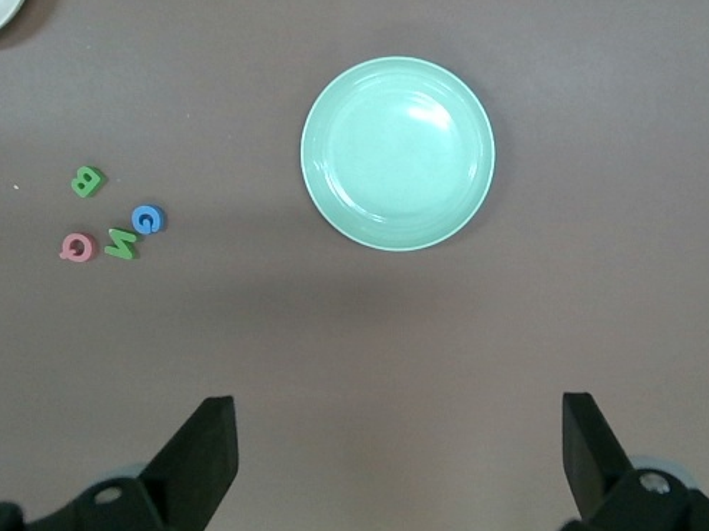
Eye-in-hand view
Before approaching the mint green plate located at (398, 150), the arm must first move 0.9 inches left and 2.5 inches up.
For the fingertips to be even with the mint green plate located at (398, 150), the arm must advance 17.1 inches.
